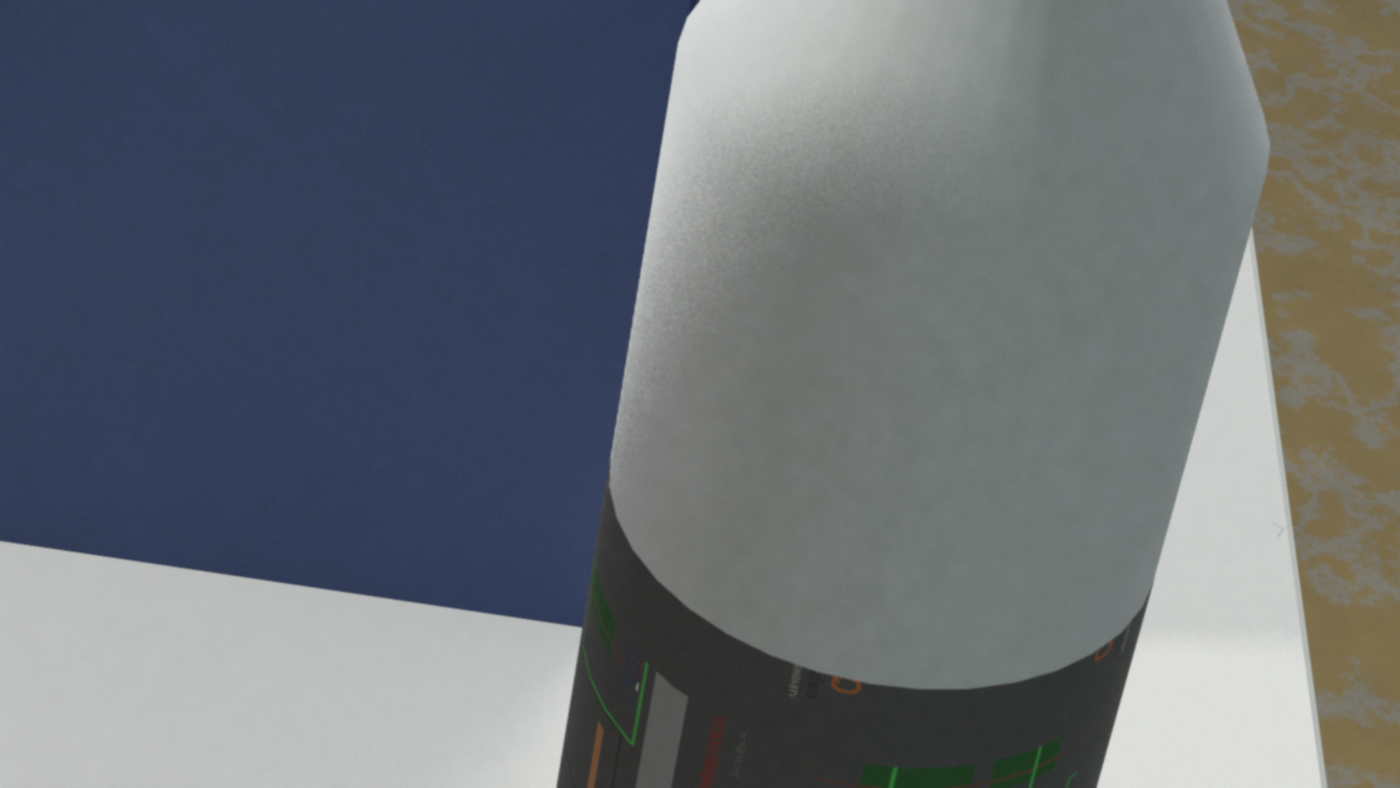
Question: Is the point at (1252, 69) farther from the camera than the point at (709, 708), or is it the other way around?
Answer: the point at (1252, 69)

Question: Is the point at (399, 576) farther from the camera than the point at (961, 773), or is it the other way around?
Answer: the point at (399, 576)

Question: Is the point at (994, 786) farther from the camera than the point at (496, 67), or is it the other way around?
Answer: the point at (496, 67)

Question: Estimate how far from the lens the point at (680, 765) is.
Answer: 601 millimetres

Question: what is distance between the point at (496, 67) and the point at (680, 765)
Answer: 184 millimetres

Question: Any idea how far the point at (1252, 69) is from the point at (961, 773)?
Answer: 2134 millimetres

